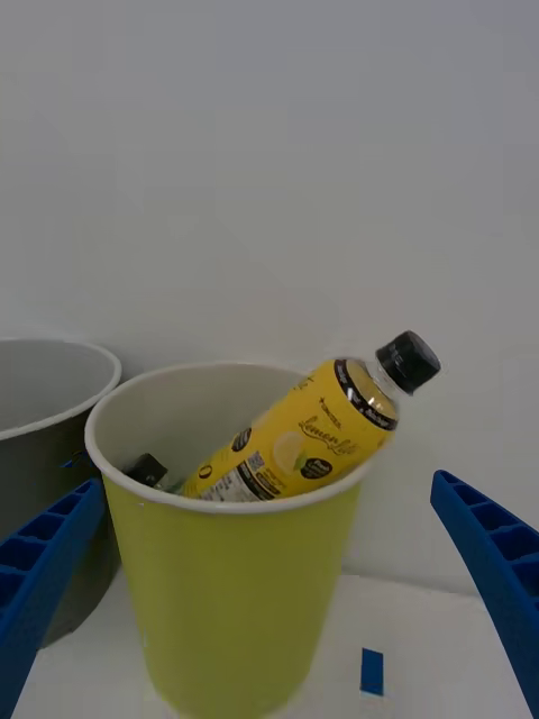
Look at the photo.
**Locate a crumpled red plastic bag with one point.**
Not in frame.

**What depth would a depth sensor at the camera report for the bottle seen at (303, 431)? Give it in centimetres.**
Roughly 25.8 centimetres.

